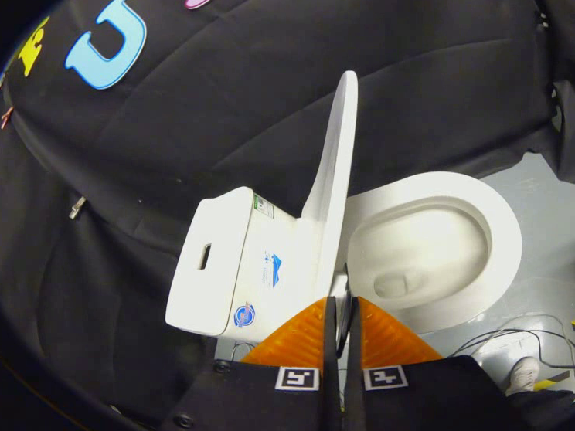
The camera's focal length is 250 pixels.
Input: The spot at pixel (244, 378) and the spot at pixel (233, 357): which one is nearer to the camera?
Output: spot at pixel (244, 378)
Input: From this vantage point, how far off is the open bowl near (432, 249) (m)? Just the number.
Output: 0.525
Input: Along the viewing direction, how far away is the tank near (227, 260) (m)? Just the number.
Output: 0.466
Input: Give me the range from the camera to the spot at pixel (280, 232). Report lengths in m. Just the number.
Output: 0.581
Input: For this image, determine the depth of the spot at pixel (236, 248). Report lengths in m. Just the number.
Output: 0.474
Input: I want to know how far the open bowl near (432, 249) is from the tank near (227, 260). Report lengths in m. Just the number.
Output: 0.456
